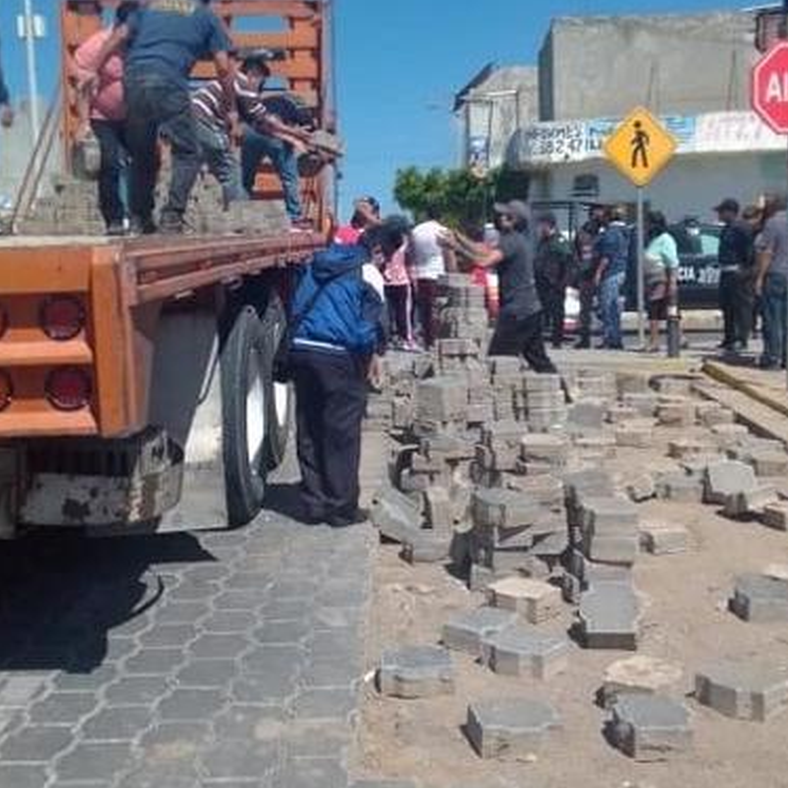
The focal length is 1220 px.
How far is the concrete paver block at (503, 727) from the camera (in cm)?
376.2
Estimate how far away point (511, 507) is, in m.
5.488
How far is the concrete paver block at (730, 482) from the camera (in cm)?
676.2
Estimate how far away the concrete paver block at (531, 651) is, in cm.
441.0
